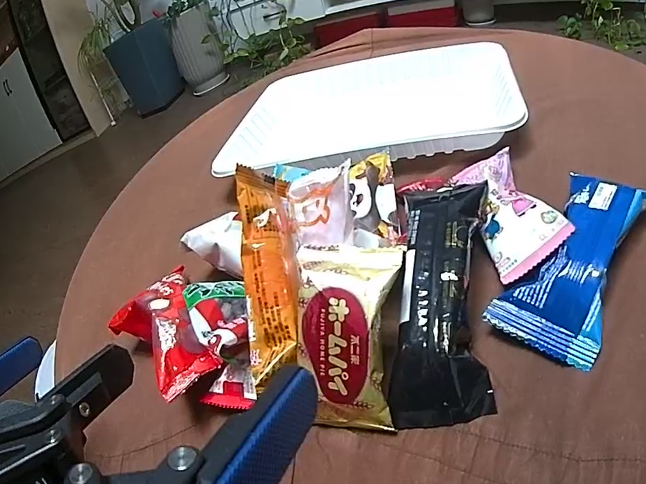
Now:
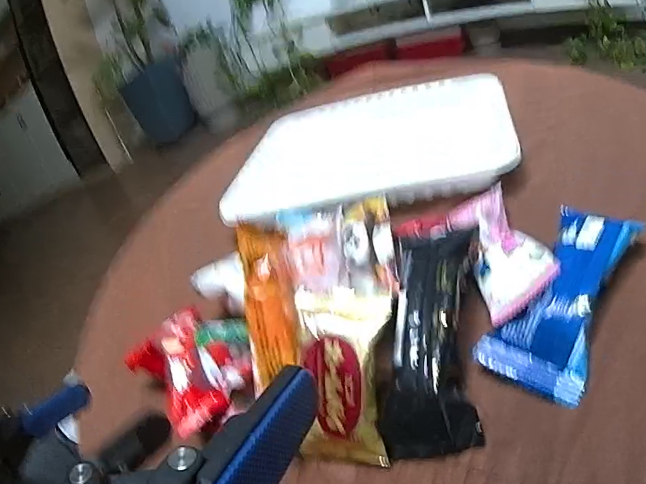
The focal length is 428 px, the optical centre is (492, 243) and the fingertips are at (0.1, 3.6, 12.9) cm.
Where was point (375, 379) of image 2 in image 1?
[381, 341]
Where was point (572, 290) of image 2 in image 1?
[586, 254]
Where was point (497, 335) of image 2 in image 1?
[509, 298]
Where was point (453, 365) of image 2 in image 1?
[464, 328]
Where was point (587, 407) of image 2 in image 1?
[602, 373]
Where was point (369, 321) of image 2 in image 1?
[377, 279]
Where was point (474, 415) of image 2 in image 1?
[485, 381]
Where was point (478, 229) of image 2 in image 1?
[487, 188]
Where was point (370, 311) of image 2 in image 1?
[378, 269]
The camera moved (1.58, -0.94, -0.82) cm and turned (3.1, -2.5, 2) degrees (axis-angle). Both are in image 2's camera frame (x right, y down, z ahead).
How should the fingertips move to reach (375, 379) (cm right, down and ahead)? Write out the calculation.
Same point in image 1: (381, 341)
Lens distortion: too large to triangulate
Estimated depth ≈ 19.4 cm
Right of the camera ≈ -5.7 cm
Down from the camera ≈ 6.6 cm
Offset = (right, down, depth) − fingertips = (-5.7, 6.6, 19.4) − (0.1, 3.6, 12.9) = (-5.8, 3.0, 6.5) cm
Would the fingertips close on that exact spot? no
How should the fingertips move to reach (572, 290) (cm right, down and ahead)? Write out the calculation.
Same point in image 1: (586, 254)
Lens distortion: small
Corrected for the turn = (586, 254) rotated by (-3.1, 2.5, -2) degrees = (607, 274)
Parallax in x = 607 − 572 = 35 px
Pixels from centre = 607 − 492 = 115 px
Depth = (focal length × move right − pixels from centre × move ahead) / parallax = (428 × 1.58 − 115 × (-0.82)) / 35 = (676.24 − (-94.3)) / 35 = 770.54 / 35 = 22.0 cm
Right of the camera = (x − centre x) × depth / focal length = (572 − 492) × 22.0 / 428 = 4.1 cm
Down from the camera = (y − centre y) × depth / focal length = (290 − 243) × 22.0 / 428 = 2.4 cm
Offset = (right, down, depth) − fingertips = (4.1, 2.4, 22.0) − (0.1, 3.6, 12.9) = (4.0, -1.2, 9.1) cm
Would the fingertips close on that exact spot? no
